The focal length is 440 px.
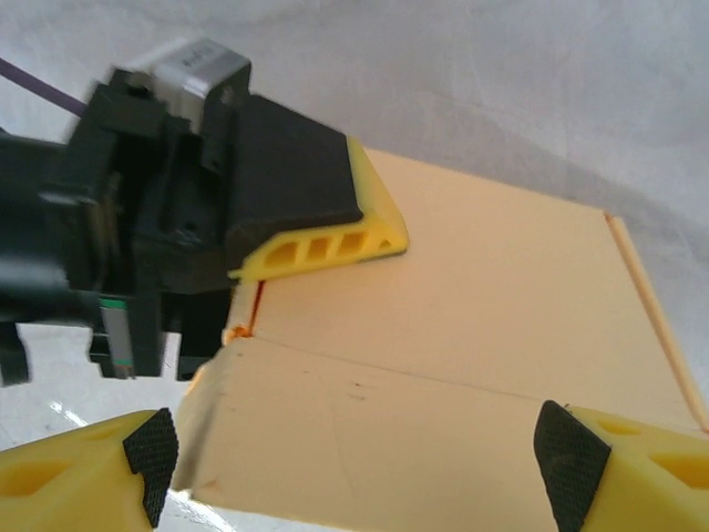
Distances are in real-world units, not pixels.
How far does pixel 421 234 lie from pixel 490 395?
0.061 meters

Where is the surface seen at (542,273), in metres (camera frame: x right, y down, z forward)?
(0.071, 0.002, 0.161)

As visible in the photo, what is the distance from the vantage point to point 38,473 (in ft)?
0.231

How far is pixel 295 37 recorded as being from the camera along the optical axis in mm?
252

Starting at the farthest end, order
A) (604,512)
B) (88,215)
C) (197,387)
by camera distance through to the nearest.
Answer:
(197,387) > (88,215) > (604,512)

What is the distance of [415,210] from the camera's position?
6.53 inches

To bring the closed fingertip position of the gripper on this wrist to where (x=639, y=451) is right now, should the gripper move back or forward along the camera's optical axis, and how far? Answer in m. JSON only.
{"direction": "back", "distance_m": 0.025}

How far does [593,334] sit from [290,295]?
0.104 meters

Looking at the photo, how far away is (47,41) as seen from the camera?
0.295 m

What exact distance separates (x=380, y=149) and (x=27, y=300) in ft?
0.597

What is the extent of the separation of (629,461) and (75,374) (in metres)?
0.350

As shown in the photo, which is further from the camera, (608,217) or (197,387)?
(608,217)

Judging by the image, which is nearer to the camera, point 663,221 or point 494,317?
point 494,317

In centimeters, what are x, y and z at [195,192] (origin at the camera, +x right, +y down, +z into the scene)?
(-4.1, -2.0, 11.5)

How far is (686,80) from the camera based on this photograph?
20.6 cm

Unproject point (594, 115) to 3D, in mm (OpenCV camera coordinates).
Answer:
(123, -76, 217)

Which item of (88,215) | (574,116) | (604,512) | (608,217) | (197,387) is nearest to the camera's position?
(604,512)

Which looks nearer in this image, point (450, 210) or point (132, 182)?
point (132, 182)

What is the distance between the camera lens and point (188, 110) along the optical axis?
0.168 meters

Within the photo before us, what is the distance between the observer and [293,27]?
0.251 meters

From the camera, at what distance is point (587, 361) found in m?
0.139

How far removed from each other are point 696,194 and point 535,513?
18.8cm

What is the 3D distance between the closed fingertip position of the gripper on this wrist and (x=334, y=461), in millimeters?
14

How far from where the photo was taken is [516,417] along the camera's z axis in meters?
0.121

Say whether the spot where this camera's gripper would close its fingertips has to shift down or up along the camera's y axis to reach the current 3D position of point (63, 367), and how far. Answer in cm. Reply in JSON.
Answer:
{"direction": "down", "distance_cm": 3.8}

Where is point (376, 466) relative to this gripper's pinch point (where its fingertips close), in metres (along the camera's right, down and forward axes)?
(0.005, 0.012, 0.010)

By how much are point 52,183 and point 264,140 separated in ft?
0.183
